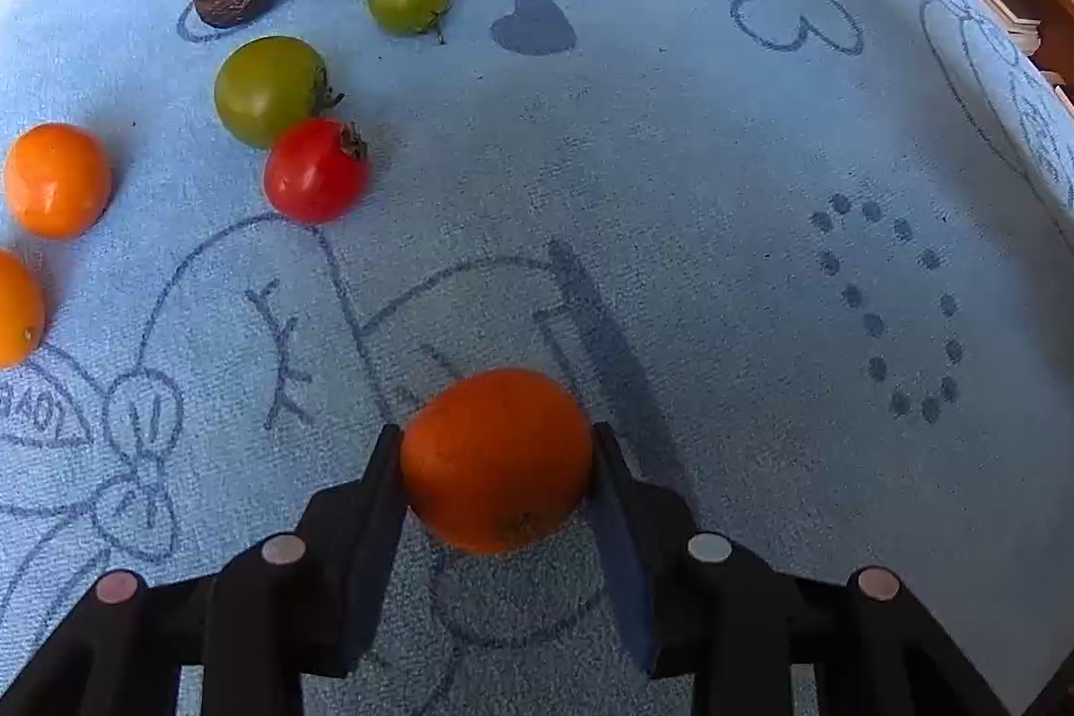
Query: open gripper how much for the orange seen at 494,461, in millimeters? Answer in a sentence.
Result: Width-wise, the orange seen at 494,461 comes in at 37 millimeters.
Query: I want the one farther from the camera, the blue cloth seen at 702,166 or the red tomato seen at 317,162. Answer in a sentence.
Result: Comparing how far the blue cloth seen at 702,166 and the red tomato seen at 317,162 are from the camera, the farther is the blue cloth.
Query: Tell me the distance from the viewpoint to the orange seen at 494,461. I need it in millimeters. Answer in a sentence.
Result: The camera depth at the orange seen at 494,461 is 96 millimeters.
